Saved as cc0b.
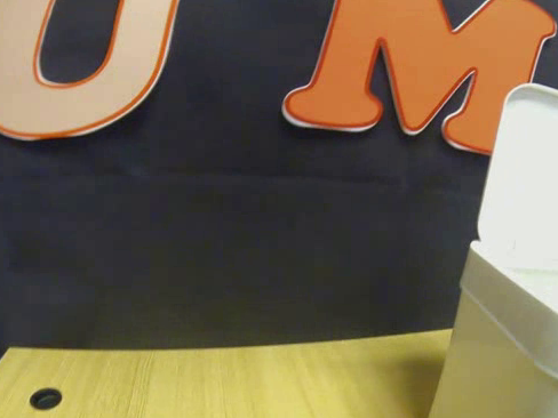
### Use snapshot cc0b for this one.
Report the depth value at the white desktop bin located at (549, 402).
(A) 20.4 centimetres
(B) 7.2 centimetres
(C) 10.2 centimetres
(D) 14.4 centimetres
D

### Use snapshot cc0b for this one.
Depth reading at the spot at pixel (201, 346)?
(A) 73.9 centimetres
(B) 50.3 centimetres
B

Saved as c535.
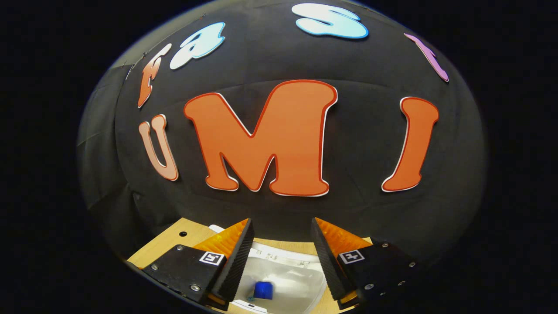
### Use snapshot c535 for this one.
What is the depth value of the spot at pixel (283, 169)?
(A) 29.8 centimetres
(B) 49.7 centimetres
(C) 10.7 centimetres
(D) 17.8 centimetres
A

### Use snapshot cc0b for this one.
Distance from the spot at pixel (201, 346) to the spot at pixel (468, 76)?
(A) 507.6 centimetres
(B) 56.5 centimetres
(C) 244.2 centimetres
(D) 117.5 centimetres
B

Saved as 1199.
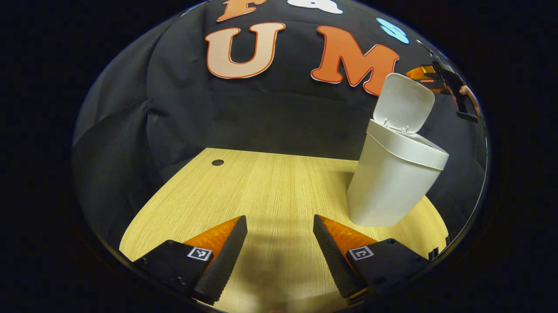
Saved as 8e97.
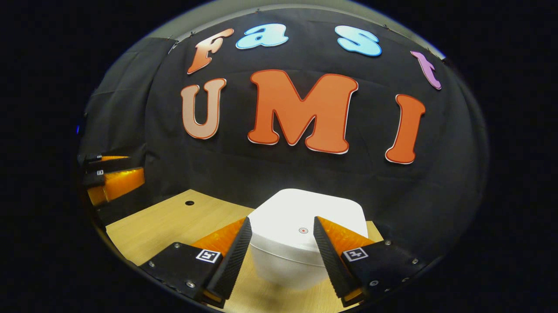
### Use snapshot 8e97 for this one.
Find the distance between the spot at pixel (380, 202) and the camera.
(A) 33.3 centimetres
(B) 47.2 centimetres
B

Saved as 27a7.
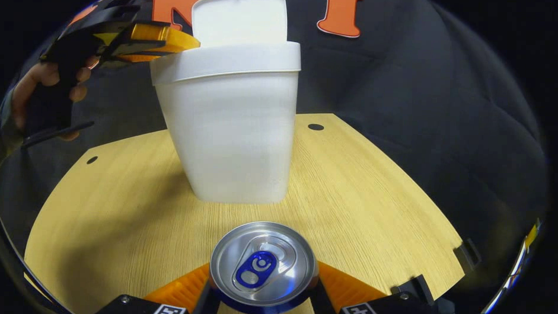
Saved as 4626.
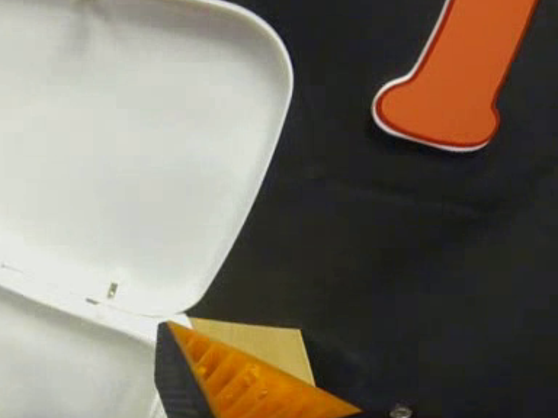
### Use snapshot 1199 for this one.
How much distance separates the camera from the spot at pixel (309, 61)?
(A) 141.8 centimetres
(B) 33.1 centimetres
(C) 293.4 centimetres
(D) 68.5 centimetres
B

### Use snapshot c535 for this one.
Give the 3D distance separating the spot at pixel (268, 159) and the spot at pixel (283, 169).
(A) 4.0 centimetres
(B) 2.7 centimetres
A

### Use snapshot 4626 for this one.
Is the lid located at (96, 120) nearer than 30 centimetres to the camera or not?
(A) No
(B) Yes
B

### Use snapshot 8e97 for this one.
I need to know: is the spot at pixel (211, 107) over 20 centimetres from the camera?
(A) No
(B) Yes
B

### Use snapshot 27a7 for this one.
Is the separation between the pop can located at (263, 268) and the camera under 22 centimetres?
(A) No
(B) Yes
B

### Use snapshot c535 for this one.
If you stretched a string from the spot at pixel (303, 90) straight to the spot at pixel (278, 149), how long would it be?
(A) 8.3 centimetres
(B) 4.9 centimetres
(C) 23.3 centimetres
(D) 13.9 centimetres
D

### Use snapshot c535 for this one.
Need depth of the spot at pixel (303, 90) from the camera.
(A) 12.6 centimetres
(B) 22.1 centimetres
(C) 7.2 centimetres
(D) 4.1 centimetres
B

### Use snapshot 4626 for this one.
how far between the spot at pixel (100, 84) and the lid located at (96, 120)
2.0 centimetres.

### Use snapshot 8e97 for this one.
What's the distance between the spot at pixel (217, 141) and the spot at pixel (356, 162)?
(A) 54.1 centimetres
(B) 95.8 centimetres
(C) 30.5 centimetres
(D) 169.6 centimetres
A

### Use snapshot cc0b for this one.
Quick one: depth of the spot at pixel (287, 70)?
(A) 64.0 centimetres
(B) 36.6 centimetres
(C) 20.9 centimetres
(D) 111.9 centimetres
B

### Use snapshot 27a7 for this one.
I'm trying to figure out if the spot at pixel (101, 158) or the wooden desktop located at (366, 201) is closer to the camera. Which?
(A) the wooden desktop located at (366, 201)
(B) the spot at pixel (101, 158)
A

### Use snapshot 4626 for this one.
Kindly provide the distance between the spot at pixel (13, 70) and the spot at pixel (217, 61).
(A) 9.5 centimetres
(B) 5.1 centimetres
A

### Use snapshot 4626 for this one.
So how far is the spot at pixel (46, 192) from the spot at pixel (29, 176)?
1.3 centimetres.

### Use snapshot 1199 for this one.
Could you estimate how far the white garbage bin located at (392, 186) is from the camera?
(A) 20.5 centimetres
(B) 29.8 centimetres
A

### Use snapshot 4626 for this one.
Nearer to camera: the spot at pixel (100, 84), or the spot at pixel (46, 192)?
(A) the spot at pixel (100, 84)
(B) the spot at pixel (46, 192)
A

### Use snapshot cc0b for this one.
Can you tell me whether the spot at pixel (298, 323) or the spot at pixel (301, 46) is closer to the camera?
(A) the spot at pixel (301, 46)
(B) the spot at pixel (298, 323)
A

